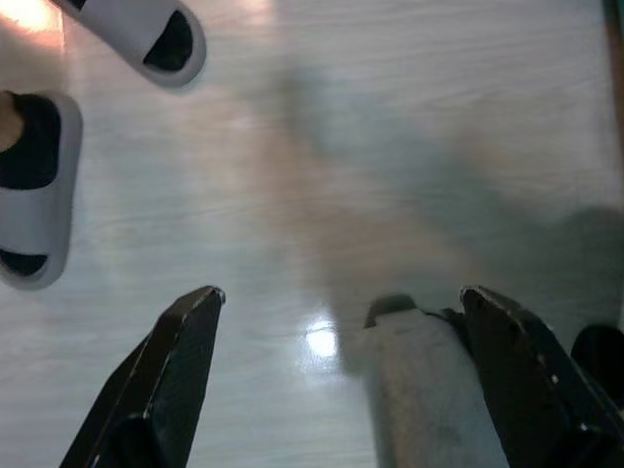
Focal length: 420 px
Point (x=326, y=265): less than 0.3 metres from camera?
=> no
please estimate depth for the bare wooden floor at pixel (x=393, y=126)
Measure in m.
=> 0.570
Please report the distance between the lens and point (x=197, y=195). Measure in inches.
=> 22.9
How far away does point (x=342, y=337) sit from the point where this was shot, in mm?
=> 580
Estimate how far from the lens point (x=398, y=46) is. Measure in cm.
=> 56.6
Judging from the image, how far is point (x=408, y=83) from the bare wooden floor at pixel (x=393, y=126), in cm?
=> 6.2
